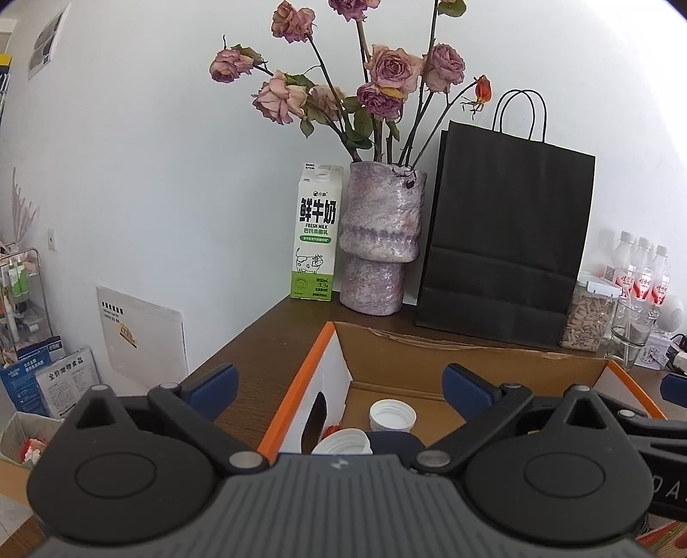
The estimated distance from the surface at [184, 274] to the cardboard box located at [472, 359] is 70.3 centimetres.
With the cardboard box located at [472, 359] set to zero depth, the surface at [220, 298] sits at 43.8 centimetres.
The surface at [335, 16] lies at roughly 48.8 centimetres from the camera.
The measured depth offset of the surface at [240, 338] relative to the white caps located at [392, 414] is 13.8 centimetres.
